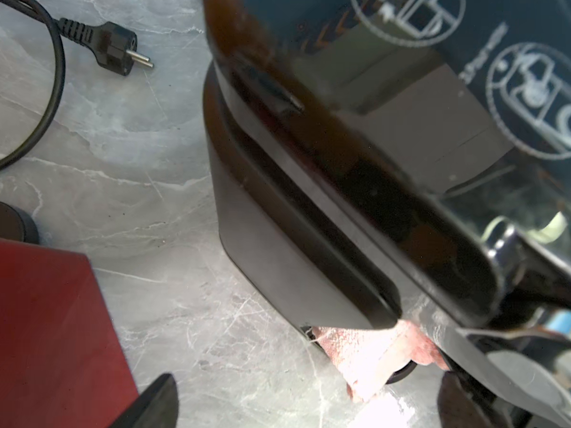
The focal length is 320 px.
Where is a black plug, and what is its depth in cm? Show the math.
Position in the image: (109, 39)
Edges: (97, 62), (115, 24)
Apparent size = √((115 − 97)² + (62 − 24)²) = 42 px
Real size ≈ 3.4 cm
Distance from the camera = focal length × real size / apparent size = 320 × 3.4 / 42 = 25.9 cm
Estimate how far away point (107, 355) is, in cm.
21.9
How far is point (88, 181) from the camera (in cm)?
26.9
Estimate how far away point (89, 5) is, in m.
0.31
